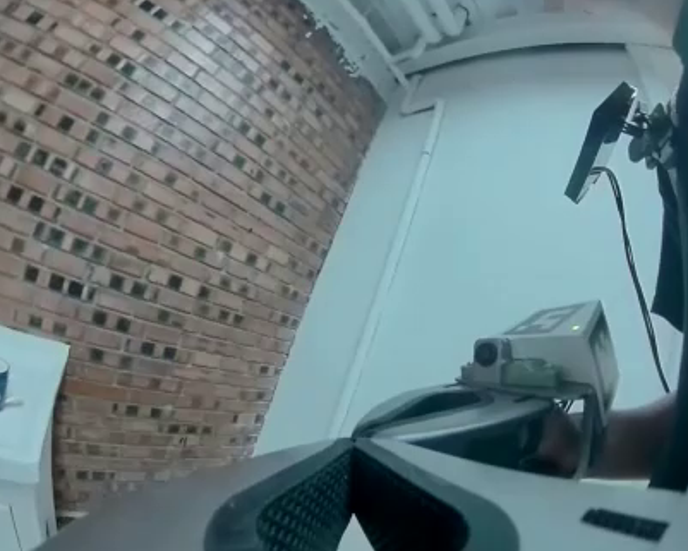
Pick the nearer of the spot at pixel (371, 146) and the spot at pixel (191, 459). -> the spot at pixel (191, 459)
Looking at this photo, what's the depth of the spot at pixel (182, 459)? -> 798 mm
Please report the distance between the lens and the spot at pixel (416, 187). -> 1048 mm
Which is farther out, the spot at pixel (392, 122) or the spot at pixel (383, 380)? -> the spot at pixel (392, 122)
